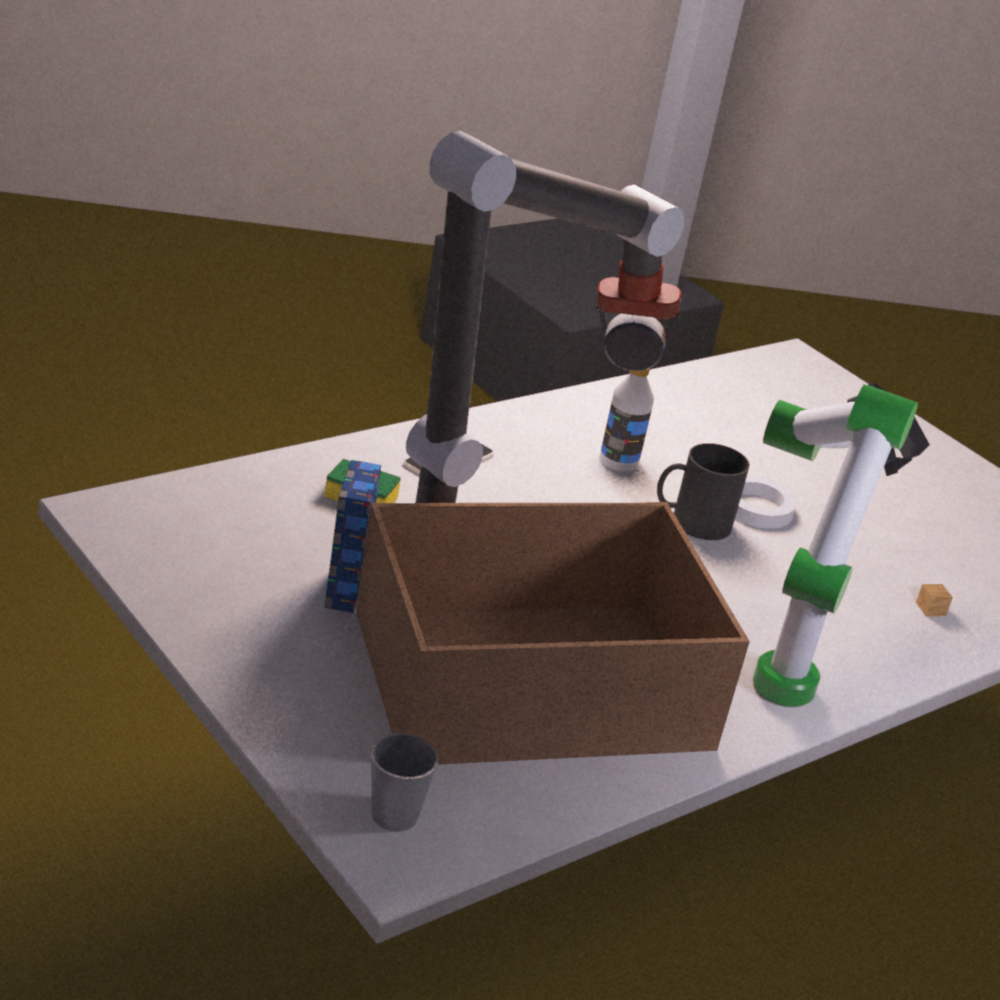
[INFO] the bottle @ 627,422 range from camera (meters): 2.57
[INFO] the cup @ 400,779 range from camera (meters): 1.81
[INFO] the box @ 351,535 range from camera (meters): 2.13
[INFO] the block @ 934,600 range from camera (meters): 2.39
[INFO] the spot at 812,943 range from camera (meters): 2.82
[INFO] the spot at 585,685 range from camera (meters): 1.96
